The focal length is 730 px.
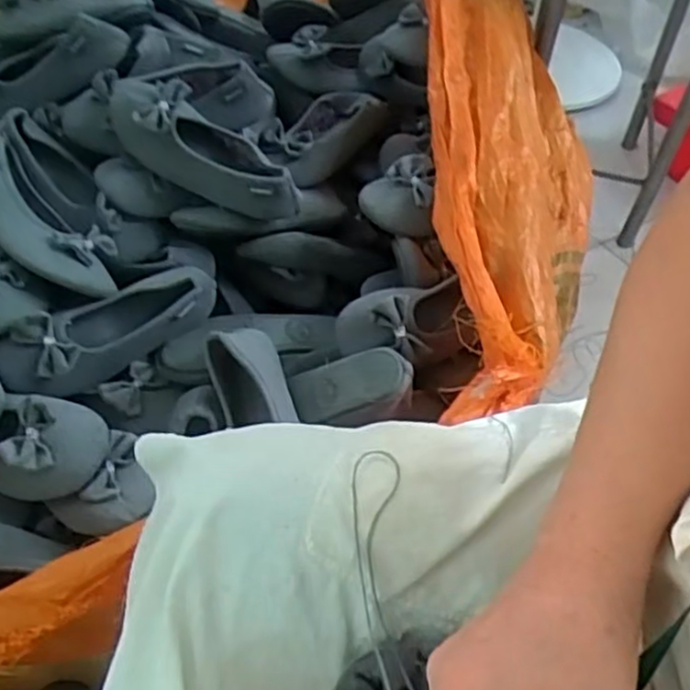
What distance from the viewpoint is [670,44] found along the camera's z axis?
3.972 feet

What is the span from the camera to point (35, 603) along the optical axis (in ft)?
1.737

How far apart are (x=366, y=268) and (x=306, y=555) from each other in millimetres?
610

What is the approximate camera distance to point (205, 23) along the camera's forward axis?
46.14 inches

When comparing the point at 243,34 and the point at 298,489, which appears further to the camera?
the point at 243,34

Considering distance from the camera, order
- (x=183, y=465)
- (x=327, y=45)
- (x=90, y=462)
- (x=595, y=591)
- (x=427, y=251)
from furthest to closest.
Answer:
(x=327, y=45)
(x=427, y=251)
(x=90, y=462)
(x=183, y=465)
(x=595, y=591)

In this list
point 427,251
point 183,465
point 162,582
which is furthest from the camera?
point 427,251

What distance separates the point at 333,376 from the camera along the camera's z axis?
2.434 ft

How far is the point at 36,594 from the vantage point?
1.748ft

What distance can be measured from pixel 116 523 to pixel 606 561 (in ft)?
1.693

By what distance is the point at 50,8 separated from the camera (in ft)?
3.319

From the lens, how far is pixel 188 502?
1.345 ft

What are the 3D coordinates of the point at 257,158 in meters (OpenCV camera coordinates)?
(-0.105, -0.224, 0.871)

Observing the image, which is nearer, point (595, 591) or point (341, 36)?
point (595, 591)

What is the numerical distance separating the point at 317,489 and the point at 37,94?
2.837ft

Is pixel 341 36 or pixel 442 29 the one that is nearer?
pixel 442 29

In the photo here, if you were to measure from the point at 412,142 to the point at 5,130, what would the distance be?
0.521 meters

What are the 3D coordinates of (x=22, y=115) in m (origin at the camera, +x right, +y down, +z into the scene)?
(-0.394, -0.281, 0.889)

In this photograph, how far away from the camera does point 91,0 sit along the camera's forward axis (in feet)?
3.330

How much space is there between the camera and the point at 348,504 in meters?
0.408

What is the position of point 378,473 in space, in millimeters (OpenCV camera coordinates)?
(19, 73, 414)

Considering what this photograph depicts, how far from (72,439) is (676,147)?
929 mm

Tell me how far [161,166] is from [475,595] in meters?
0.647
